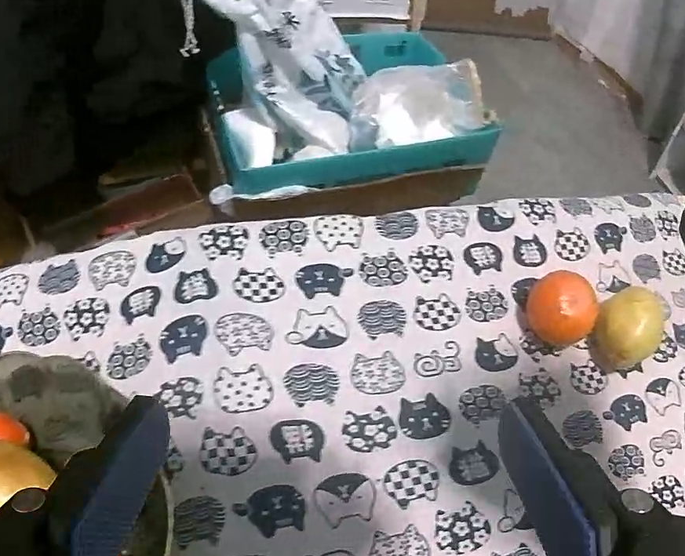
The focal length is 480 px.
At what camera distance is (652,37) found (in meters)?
1.285

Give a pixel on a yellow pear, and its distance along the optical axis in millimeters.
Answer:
[3, 479], 215 millimeters

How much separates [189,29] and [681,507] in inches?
26.20

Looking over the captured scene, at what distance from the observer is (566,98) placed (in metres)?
1.395

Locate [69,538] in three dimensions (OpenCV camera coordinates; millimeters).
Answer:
(-47, 45, 64)

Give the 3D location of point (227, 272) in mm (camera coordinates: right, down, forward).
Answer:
(-92, -4, 382)

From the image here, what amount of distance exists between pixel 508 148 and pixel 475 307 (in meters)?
0.896

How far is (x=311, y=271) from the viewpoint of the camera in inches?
15.84

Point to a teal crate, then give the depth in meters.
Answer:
(350, 157), 0.532 meters

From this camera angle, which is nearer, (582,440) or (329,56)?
(582,440)

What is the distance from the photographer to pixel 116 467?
0.279 feet

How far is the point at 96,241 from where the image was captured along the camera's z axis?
2.384ft

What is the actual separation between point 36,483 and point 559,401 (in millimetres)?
391

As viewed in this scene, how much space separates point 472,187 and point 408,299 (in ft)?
1.072

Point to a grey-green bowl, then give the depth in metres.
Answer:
(51, 384), 0.326 metres

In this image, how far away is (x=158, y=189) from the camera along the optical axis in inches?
29.49

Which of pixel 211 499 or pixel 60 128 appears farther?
pixel 60 128

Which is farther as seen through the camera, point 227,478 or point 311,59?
point 311,59

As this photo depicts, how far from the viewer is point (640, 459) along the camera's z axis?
331 millimetres

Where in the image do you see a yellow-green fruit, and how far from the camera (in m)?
[632, 324], 0.354 m

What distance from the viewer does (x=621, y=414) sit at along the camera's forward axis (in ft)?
1.180
